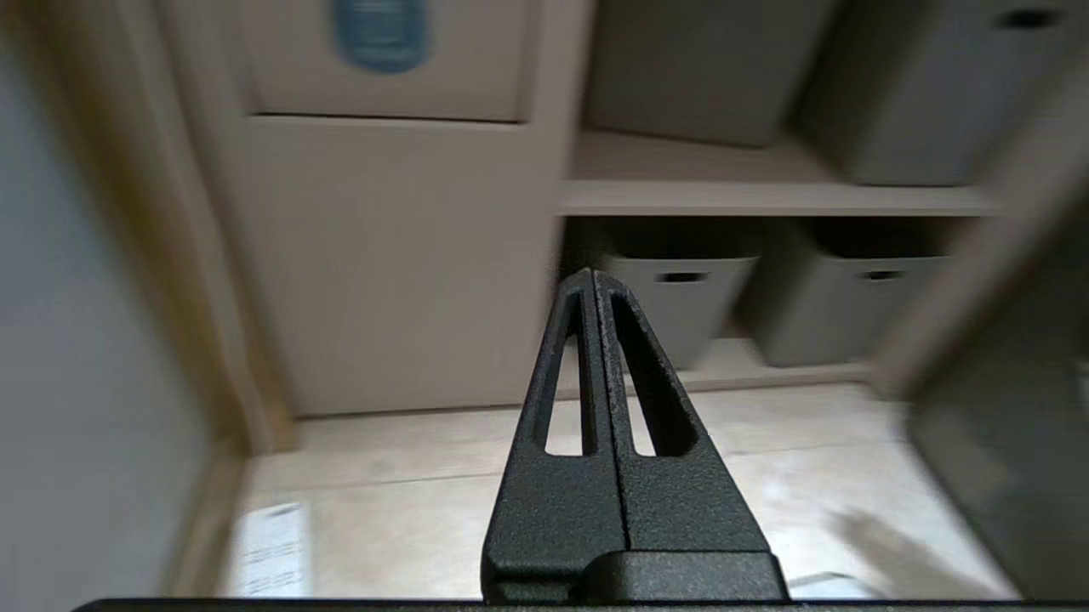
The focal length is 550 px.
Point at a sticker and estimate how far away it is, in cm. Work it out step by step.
Pixel: (379, 26)
Edges: (336, 36), (426, 36)
Size in the image = 426 − 336 = 90 px
Physical size ≈ 8.8 cm
Distance = focal length × physical size ÷ size in the image = 550 × 8.8 ÷ 90 = 53.8 cm
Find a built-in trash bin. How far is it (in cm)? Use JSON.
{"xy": [845, 269], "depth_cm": 91.6}
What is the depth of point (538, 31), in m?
0.56
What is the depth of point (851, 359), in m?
1.12
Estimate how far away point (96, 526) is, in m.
0.52
